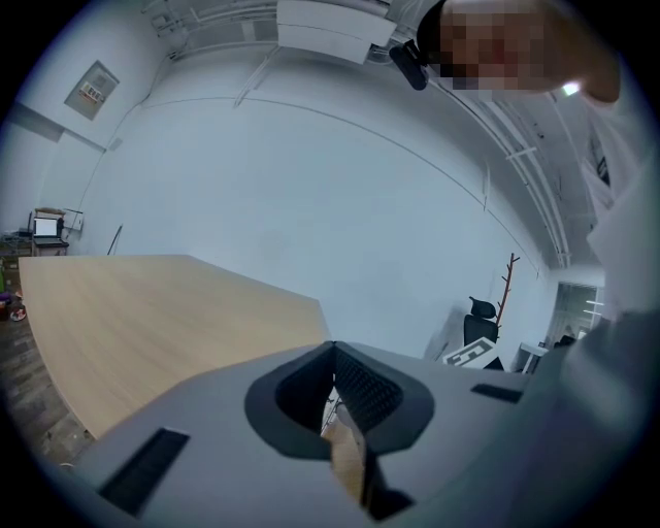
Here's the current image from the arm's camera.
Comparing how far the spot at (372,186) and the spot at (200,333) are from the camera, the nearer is the spot at (200,333).
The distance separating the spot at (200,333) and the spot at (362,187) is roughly 112 centimeters.
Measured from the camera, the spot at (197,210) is 85 centimeters away.
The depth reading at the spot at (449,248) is 113 centimeters.
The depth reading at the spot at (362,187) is 100 centimeters.
